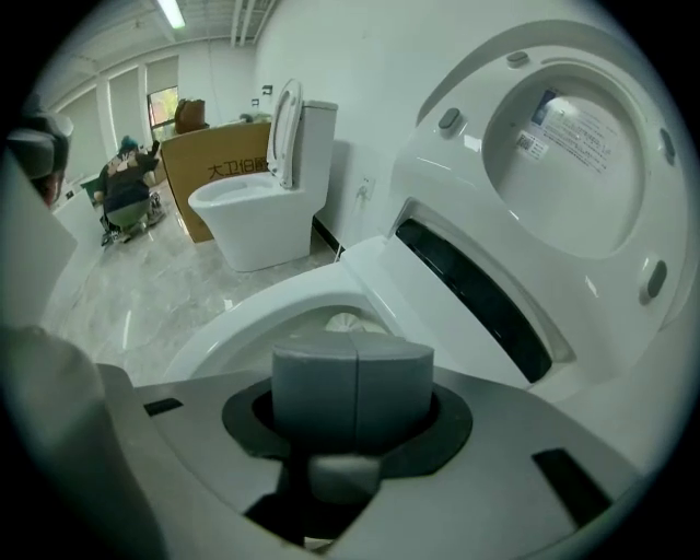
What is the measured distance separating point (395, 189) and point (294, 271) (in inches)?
28.00

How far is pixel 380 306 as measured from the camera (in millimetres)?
265

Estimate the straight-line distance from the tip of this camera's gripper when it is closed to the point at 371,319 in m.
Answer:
0.263

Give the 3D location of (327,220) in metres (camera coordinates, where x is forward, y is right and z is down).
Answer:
(0.956, -0.132, -0.341)

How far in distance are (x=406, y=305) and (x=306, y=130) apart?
632 millimetres

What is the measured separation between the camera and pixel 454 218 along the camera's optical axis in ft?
0.595

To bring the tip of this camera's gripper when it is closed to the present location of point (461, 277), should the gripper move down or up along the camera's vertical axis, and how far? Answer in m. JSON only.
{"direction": "up", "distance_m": 0.053}

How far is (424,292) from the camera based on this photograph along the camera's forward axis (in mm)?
223

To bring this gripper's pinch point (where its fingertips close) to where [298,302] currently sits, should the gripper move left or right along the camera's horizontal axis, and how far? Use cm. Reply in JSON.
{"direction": "left", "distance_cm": 7.8}

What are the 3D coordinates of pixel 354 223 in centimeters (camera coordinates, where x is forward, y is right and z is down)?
(74.8, 2.4, -24.9)

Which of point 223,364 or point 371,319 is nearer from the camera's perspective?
point 223,364

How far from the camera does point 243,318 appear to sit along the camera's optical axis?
8.74 inches

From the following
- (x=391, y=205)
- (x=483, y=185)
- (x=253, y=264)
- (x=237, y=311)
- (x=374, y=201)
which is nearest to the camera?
(x=483, y=185)

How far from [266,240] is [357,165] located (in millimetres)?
509

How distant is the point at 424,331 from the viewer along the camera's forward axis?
22.0 cm

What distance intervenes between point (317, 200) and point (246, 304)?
0.587 metres

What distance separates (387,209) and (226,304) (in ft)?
2.491

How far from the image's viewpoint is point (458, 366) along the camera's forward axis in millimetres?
186

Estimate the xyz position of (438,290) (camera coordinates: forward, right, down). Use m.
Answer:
(0.208, 0.119, 0.018)

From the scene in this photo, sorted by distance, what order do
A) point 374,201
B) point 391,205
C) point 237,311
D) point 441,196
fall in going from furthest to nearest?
point 374,201, point 391,205, point 237,311, point 441,196

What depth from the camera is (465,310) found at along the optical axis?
180mm

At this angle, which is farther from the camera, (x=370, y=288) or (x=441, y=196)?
(x=370, y=288)

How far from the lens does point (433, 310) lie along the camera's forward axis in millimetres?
213

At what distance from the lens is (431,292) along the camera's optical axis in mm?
215

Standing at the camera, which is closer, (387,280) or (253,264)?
(387,280)

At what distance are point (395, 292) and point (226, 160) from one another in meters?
1.063

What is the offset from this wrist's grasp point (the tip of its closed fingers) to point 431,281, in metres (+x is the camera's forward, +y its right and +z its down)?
(0.108, 0.120, -0.047)
